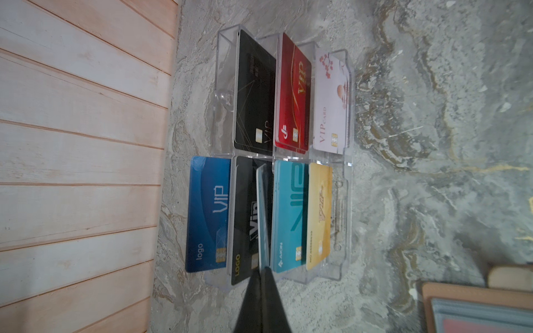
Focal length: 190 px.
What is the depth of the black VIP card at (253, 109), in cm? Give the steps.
Actual span ≈ 9.0 cm
Edge pixels: (252, 151), (257, 43)
Apparent span = √((257 − 252)² + (151 − 43)²) = 108 px
Depth = focal length × actual span ÷ apparent span = 190 × 9.0 ÷ 108 = 15.8 cm
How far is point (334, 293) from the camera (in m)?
0.196
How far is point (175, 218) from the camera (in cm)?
32.3
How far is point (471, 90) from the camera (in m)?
0.154
